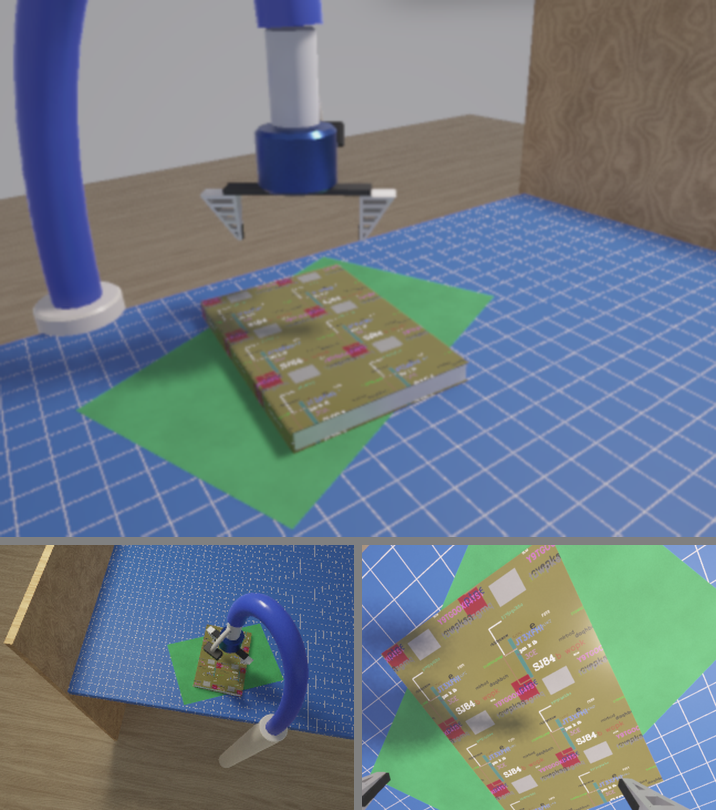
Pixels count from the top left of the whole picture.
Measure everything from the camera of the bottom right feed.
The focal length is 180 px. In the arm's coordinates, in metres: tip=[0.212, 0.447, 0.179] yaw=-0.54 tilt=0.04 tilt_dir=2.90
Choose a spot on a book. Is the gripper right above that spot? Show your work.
Book: at (527, 692)
Spot straight below the gripper: (519, 707)
Error right in the image ≈ 0.007 m
Error up in the image ≈ 0.016 m
Image right, in the arm's axes = (cos(yaw), sin(yaw)) = (cos(-0.54), sin(-0.54)) = (0.858, -0.514)
Image up, in the arm's axes = (-sin(yaw), cos(yaw)) = (0.514, 0.858)
Move = error right * image right + error up * image up = 0.007 * (0.858, -0.514) + 0.016 * (0.514, 0.858) = (0.014, 0.010) m
New position = tip + move = (0.212, 0.447) + (0.014, 0.010) = (0.226, 0.457) m
Length of the move = sqrt(0.014^2 + 0.010^2) = 0.017 m
Lined up (within 0.02 m)? 0.017 < 0.02, so yes
